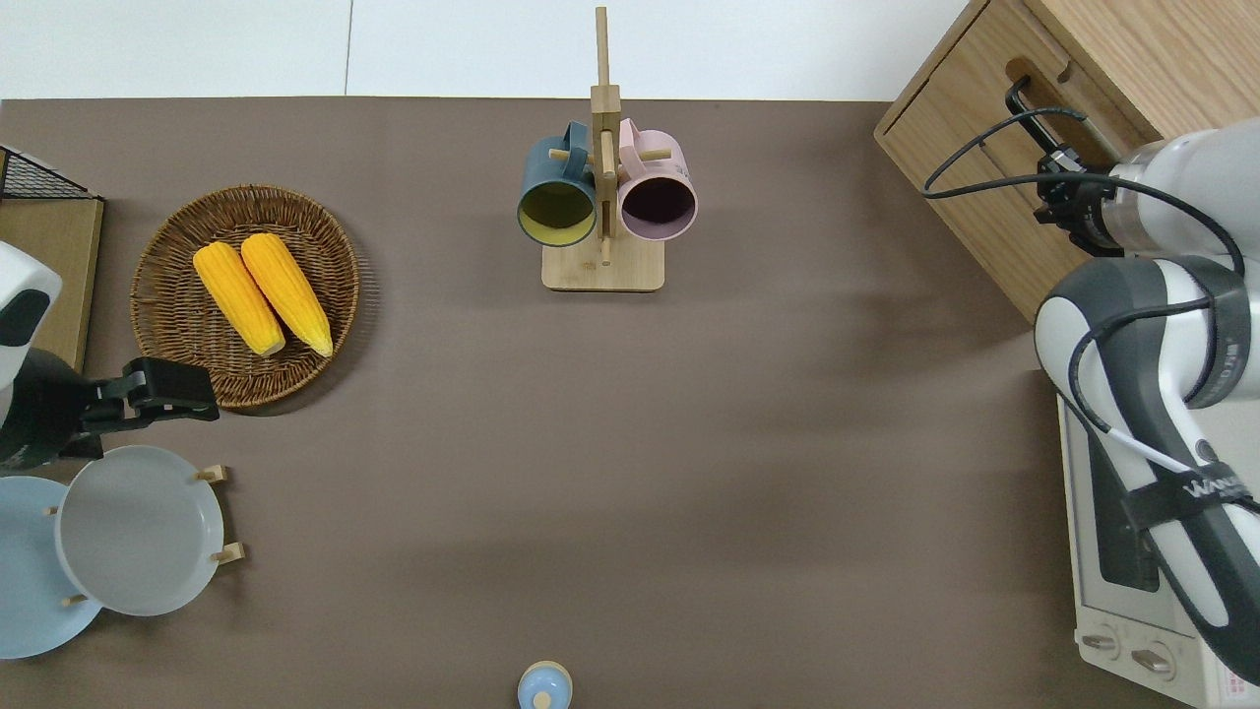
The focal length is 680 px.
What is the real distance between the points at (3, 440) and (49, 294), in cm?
8.3
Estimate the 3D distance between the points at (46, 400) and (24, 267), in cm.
8.1
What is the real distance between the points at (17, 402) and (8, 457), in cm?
3.3
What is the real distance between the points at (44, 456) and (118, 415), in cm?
5.2
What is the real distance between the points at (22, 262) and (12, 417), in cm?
8.4
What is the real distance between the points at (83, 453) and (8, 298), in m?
0.212
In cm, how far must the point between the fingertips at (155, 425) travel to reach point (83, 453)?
4.7
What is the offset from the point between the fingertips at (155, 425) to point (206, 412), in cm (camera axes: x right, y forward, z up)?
4.7, -1.3, 1.2
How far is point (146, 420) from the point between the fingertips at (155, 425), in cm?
7.9
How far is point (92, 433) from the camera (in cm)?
43.0
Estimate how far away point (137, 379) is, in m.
0.425
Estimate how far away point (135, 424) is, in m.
0.449
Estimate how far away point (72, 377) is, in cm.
40.4
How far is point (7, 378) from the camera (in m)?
0.346
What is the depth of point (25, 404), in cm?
36.7
